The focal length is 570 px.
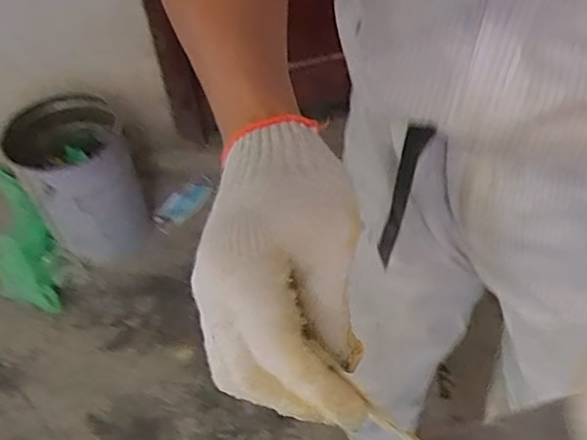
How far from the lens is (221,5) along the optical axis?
37.6 centimetres

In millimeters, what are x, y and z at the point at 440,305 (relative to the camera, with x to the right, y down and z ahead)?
(172, 103, 663)

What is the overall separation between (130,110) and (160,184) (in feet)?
0.764

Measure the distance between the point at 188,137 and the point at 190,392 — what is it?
2.565ft

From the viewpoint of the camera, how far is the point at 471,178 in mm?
491

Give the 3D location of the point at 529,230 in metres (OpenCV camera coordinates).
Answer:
(0.197, 0.011, 0.480)

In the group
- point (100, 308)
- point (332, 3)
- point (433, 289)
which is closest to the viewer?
point (332, 3)

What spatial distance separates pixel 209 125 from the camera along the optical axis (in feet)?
6.093

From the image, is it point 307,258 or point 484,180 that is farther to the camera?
point 484,180

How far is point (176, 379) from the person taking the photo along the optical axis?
1.345m

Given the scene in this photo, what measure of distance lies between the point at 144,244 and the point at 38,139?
38.7 cm

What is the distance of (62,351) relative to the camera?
4.536ft

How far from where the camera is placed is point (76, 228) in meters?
1.408

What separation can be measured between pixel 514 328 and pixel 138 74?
4.116 feet

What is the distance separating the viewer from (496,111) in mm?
381

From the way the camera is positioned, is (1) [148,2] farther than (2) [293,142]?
Yes

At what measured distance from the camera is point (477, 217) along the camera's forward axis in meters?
0.507

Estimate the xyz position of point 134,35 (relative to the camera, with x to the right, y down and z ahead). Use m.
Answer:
(-0.404, -0.458, 1.515)

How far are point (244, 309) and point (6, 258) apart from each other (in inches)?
55.49

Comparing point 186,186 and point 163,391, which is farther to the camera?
point 186,186

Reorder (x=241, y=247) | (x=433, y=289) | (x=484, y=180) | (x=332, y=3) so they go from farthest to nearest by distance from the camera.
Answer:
(x=433, y=289) > (x=332, y=3) > (x=484, y=180) > (x=241, y=247)

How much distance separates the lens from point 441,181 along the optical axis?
531mm

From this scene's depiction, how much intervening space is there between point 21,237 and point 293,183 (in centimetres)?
144.0
